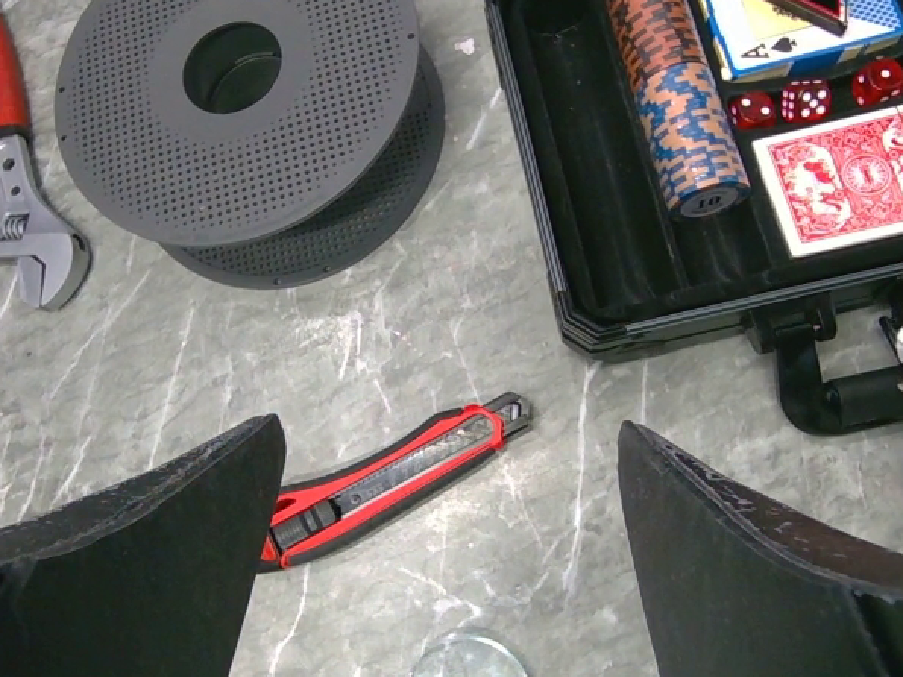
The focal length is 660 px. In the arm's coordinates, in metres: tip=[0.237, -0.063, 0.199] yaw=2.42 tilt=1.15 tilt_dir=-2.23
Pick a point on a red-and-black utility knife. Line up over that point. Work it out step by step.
Red-and-black utility knife: pixel (387, 475)
Where the gripper would land: (510, 490)
Error right in the image: about -0.061 m
Error up in the image: about 0.006 m
Image right, in the arm's axes = (cos(yaw), sin(yaw)) = (cos(2.42), sin(2.42)) = (-0.751, 0.661)
Image up, in the arm's axes = (-sin(yaw), cos(yaw)) = (-0.661, -0.751)
Move = error right * image right + error up * image up = -0.061 * (-0.751, 0.661) + 0.006 * (-0.661, -0.751) = (0.042, -0.045) m
Goal = tip + move = (0.237, -0.063) + (0.042, -0.045) = (0.279, -0.108) m
Distance to move = sqrt(0.042^2 + (-0.045)^2) = 0.062 m
Lined up already (within 0.02 m)? 0.062 >= 0.02, so no
